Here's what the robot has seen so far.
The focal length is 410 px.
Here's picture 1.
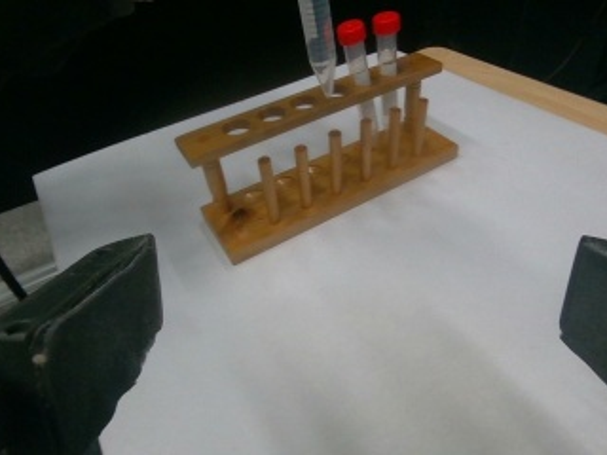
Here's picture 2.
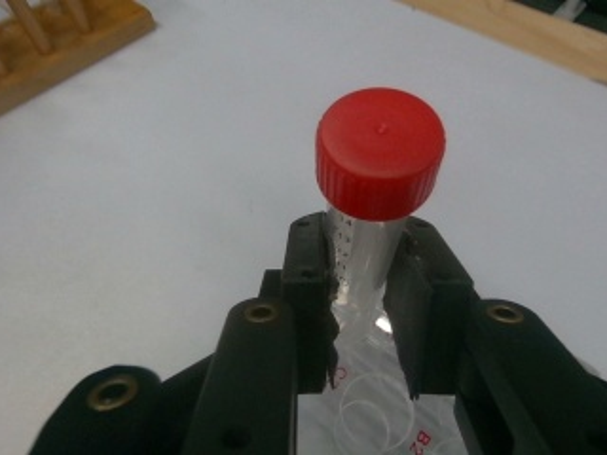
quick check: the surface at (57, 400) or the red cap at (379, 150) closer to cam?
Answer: red cap at (379, 150)
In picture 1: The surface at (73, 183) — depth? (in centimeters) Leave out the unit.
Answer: 43
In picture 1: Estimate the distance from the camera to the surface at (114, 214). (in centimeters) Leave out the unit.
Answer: 39
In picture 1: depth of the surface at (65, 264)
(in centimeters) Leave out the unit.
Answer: 34
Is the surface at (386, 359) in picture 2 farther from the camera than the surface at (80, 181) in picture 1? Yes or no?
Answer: no
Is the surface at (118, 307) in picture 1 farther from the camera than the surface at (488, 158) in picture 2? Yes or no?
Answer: no
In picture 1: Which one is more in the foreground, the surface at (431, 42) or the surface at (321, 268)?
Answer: surface at (321, 268)
